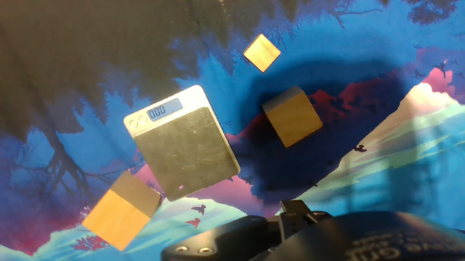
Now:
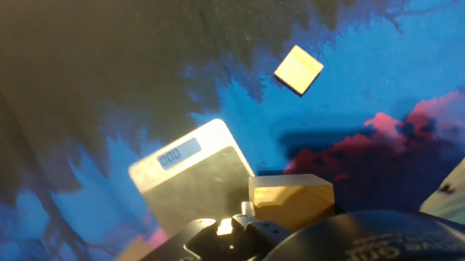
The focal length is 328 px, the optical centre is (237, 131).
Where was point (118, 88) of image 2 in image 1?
[115, 51]
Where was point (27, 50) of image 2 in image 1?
[36, 11]
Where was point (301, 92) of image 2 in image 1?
[263, 70]
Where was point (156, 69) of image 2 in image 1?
[148, 39]
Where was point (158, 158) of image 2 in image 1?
[148, 112]
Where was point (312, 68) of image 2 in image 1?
[272, 53]
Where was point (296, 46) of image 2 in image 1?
[261, 35]
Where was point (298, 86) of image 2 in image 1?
[261, 66]
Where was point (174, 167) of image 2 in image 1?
[160, 120]
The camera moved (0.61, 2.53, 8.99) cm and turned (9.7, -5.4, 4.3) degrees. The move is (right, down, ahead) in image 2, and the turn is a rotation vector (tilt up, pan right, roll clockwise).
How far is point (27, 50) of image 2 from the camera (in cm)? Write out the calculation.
Match in image 1: (36, 11)
Lens distortion: small
Corrected for the turn = (36, 11) rotated by (-9.7, 5.4, -4.3) degrees = (78, 88)
Parallax in x = 78 − 27 = 51 px
Pixels from centre = 78 − 237 = -159 px
Depth = (focal length × move right − pixels from centre × move ahead) ÷ parallax = (328 × 0.61 − (-159) × 8.99) ÷ 51 = (200.08 − (-1429.41)) ÷ 51 = 1629.49 ÷ 51 = 32.0 cm
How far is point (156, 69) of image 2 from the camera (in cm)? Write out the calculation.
Match in image 1: (148, 39)
Lens distortion: small
Corrected for the turn = (148, 39) rotated by (-9.7, 5.4, -4.3) degrees = (178, 103)
Parallax in y = 103 − 69 = 34 px
Pixels from centre = 103 − 131 = -28 px
Depth = (focal length × move down − pixels from centre × move ahead) ÷ parallax = (328 × 2.53 − (-28) × 8.99) ÷ 34 = (829.84 − (-251.72)) ÷ 34 = 1081.56 ÷ 34 = 31.8 cm
